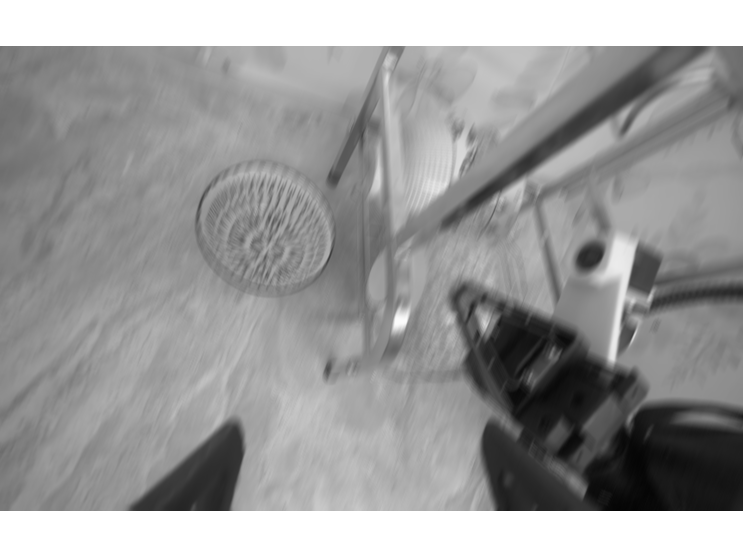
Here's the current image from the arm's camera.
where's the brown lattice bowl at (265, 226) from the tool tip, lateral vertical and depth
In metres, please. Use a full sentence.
The three-part move needed to put the fingertips on the brown lattice bowl at (265, 226) is 0.102 m to the left, 0.016 m up and 0.209 m forward.
